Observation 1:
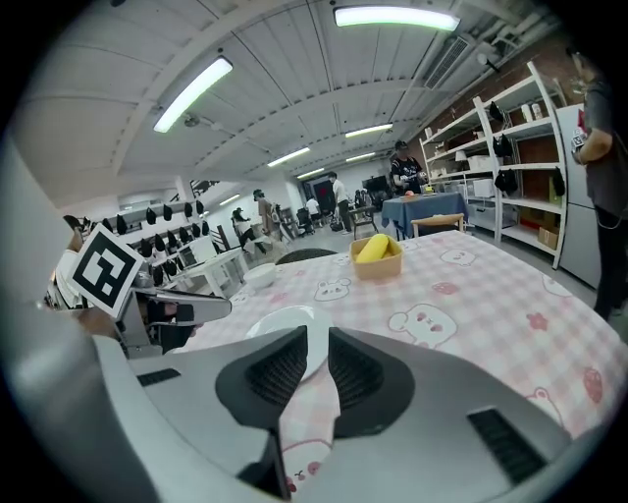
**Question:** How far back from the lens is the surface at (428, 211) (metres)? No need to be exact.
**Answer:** 1.1 metres

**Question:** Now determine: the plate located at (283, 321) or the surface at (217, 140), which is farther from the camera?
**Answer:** the surface at (217, 140)

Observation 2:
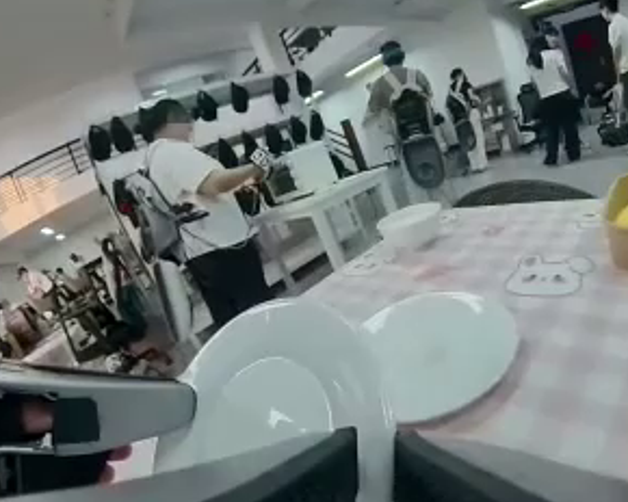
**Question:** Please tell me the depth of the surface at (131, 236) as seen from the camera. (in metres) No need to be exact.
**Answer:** 2.6 metres

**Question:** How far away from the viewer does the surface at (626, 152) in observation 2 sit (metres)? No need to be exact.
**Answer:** 2.7 metres

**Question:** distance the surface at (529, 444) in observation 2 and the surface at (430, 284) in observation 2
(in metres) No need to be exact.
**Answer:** 0.2 metres

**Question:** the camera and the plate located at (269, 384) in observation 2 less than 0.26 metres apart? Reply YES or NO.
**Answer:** YES

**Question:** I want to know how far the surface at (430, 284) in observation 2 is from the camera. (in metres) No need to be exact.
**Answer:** 0.4 metres

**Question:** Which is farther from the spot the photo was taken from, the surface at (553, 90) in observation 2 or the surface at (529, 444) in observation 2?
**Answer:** the surface at (553, 90) in observation 2

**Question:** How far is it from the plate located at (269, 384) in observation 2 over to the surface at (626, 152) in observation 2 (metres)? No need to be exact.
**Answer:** 4.5 metres

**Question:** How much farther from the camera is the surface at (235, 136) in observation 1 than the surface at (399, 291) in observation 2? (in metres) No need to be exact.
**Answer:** 2.0 metres

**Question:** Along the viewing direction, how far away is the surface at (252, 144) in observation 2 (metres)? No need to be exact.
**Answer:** 3.0 metres

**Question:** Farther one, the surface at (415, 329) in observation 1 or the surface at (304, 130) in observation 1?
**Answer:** the surface at (304, 130) in observation 1

